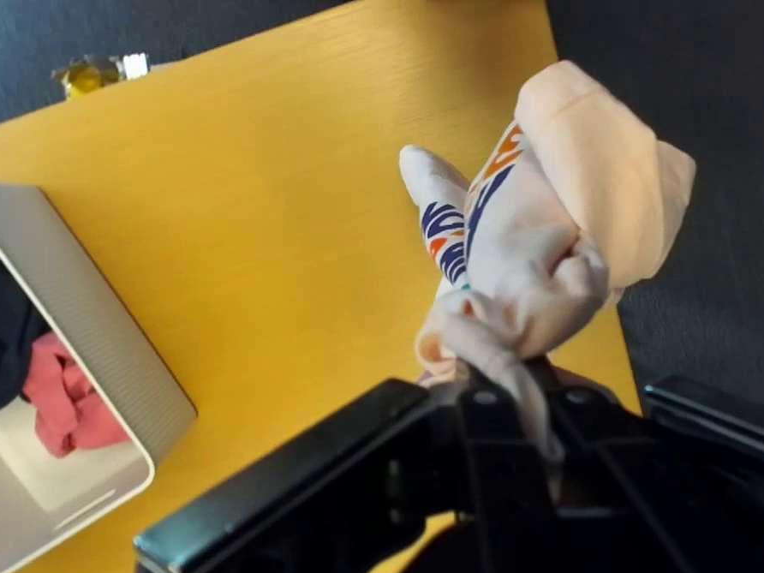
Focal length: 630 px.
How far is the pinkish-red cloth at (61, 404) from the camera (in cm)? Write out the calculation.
True size ≈ 12.8 cm
Endpoints: (30, 358), (91, 449)
Size in pixels = √((91 - 30)² + (449 - 358)²) = 110 px
Distance from the camera = focal length × true size / size in pixels = 630 × 12.8 / 110 = 73.3 cm
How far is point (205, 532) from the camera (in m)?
0.09
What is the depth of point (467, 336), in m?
0.15
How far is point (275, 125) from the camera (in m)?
0.75
